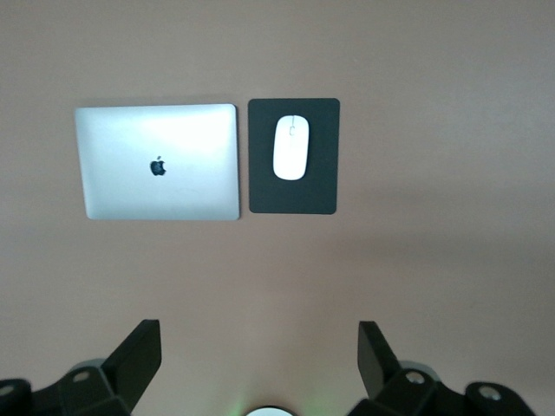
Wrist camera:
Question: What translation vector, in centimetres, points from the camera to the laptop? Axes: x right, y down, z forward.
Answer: (-22.5, -9.1, 62.2)

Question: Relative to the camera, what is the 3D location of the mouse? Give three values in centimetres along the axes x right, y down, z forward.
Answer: (2.0, -14.7, 58.9)

